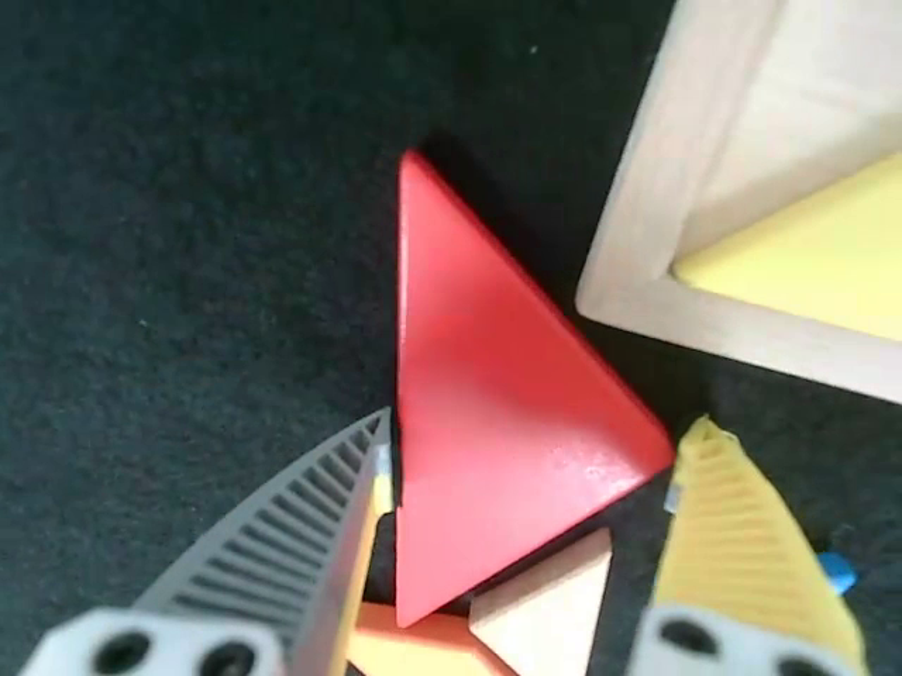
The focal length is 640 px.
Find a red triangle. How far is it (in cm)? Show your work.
Position in the image: (479, 396)
Endpoints: (396, 389), (630, 390)
Apparent span = √((630 − 396)² + (390 − 389)²) = 234 px
True span ≈ 3.9 cm
Depth = focal length × true span / apparent span = 640 × 3.9 / 234 = 10.7 cm
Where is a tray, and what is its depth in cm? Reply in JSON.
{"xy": [634, 269], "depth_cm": 9.6}
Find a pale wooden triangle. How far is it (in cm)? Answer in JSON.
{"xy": [550, 607], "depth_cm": 12.5}
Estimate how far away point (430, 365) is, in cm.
10.7
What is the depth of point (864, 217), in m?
0.088
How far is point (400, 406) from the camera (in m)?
0.110
